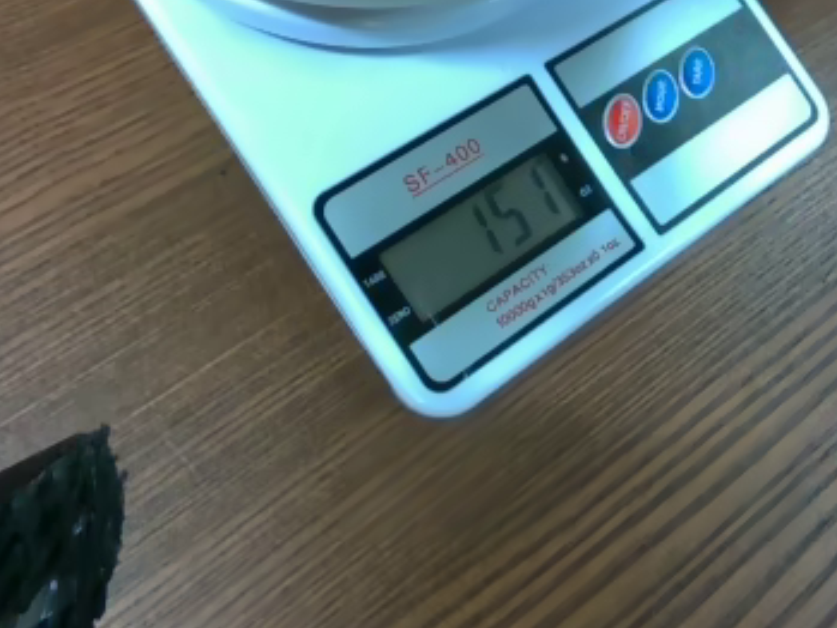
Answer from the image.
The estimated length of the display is 4.9 centimetres.
